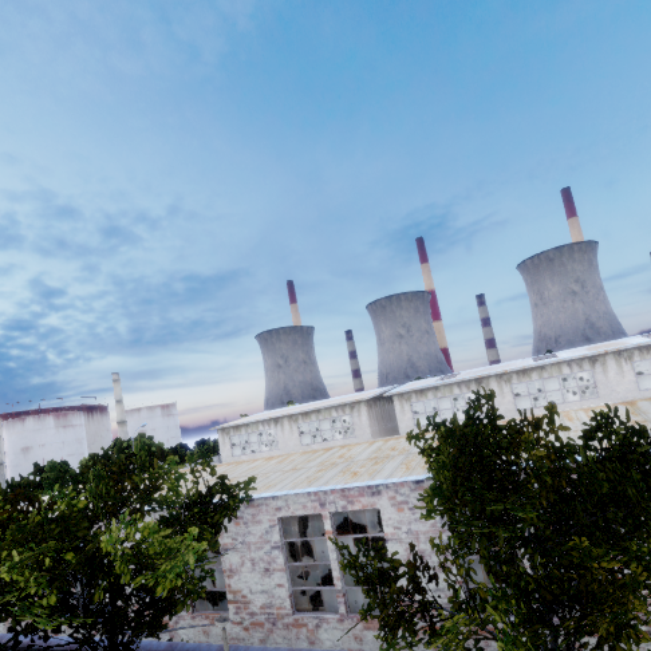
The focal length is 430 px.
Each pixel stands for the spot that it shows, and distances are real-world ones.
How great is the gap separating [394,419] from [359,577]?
1444 inches

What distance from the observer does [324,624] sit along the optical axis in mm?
12593

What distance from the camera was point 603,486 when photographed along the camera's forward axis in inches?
207

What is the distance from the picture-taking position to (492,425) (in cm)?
599

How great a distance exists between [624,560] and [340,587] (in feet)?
31.7

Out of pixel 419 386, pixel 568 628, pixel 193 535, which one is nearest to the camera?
pixel 568 628

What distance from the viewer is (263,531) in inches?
551

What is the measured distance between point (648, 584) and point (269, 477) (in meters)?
13.2

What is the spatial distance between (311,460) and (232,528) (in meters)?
4.39

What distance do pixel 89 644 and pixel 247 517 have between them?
6.34m

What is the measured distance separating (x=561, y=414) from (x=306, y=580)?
38.8 ft

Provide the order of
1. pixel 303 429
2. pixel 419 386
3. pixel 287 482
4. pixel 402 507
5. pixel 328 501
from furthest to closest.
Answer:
pixel 303 429
pixel 419 386
pixel 287 482
pixel 328 501
pixel 402 507

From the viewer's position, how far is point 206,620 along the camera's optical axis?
48.1ft

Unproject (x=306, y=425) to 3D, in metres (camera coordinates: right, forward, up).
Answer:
(-2.41, 57.06, -14.03)

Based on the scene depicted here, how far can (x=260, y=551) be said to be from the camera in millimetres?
13945

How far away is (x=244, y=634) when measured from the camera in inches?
547

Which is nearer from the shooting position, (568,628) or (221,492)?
(568,628)

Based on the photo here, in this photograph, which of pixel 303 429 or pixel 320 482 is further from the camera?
pixel 303 429

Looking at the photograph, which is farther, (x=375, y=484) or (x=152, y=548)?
(x=375, y=484)

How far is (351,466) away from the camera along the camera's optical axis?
14.9 meters

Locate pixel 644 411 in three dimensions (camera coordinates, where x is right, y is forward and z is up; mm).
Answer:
(10111, 12595, -2825)

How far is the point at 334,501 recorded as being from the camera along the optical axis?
12925mm

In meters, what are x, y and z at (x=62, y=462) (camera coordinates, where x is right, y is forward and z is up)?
(-33.29, 55.83, -18.14)
